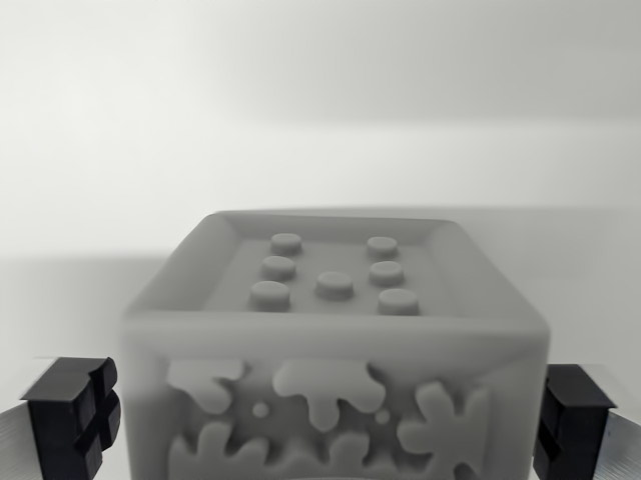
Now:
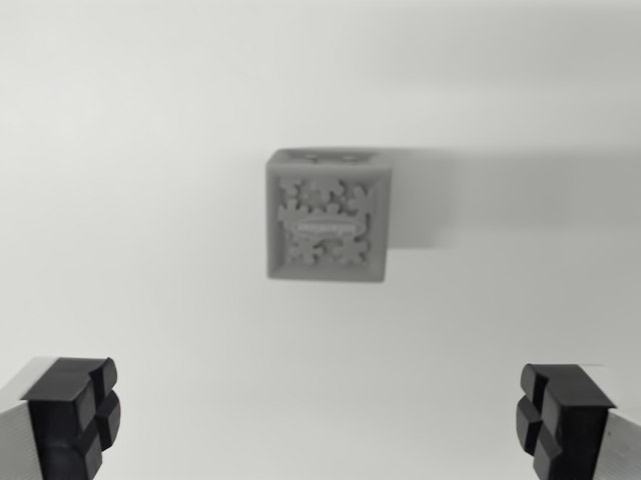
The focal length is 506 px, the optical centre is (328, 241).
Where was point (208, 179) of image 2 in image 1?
[50, 282]
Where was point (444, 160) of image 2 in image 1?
[604, 237]
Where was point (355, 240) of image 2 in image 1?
out of view
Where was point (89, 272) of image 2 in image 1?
out of view
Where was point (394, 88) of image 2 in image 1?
[494, 65]
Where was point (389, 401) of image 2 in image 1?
out of view
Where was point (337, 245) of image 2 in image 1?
out of view
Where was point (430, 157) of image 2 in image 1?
[571, 230]
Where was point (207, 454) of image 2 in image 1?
out of view
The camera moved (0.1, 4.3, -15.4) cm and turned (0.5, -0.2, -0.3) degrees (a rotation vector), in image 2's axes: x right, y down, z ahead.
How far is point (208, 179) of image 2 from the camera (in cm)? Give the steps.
Same point in image 1: (50, 282)
Lens distortion: small
Without the rotation = (50, 282) rotated by (-0.5, 0.2, 0.3) degrees = (52, 285)
Shift in x = 52 − 208 = -156 px
Pixels from centre = 52 − 328 = -276 px
Depth = (focal length × move right − pixels from centre × move ahead) ÷ shift = (506 × 0.1 − (-276) × (-15.4)) ÷ (-156) = (50.6 − 4250.4) ÷ (-156) = -4199.8 ÷ (-156) = 26.9 cm
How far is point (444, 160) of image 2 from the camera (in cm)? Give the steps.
Same point in image 1: (604, 237)
Lens distortion: small
Without the rotation = (604, 237) rotated by (-0.5, 0.2, 0.3) degrees = (606, 243)
Shift in x = 606 − 444 = 162 px
Pixels from centre = 606 − 328 = 278 px
Depth = (focal length × move right − pixels from centre × move ahead) ÷ shift = (506 × 0.1 − 278 × (-15.4)) ÷ 162 = (50.6 − (-4281.2)) ÷ 162 = 4331.8 ÷ 162 = 26.7 cm
